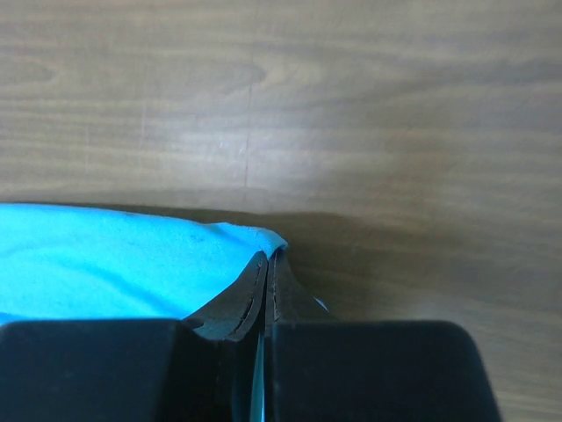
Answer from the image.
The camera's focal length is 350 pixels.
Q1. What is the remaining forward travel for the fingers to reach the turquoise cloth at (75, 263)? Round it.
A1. 4 centimetres

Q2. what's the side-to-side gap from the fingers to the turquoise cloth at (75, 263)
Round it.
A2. left 13 centimetres

